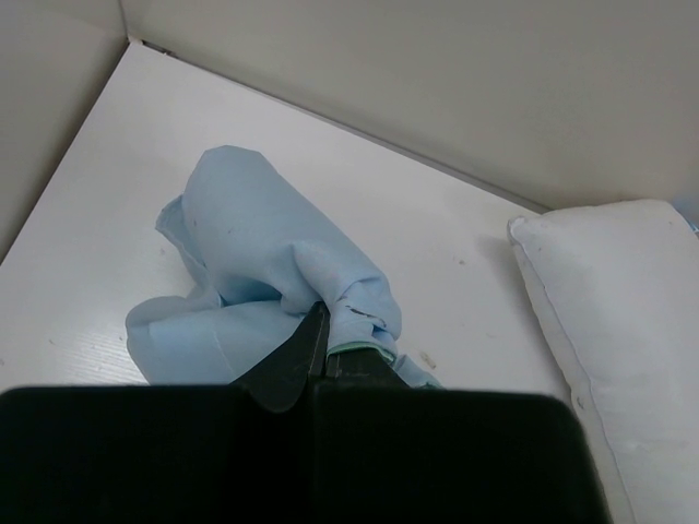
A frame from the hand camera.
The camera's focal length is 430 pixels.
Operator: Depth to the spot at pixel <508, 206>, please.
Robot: The camera is 29.4 inches from the spot at pixel <508, 206>.
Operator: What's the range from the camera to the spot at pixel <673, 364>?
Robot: Approximately 21.2 inches.
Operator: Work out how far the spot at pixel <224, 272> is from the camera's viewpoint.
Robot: I'd say 8.2 inches.
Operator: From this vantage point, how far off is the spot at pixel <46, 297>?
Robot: About 19.3 inches from the camera.
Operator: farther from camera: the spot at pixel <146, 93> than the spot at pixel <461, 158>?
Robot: no
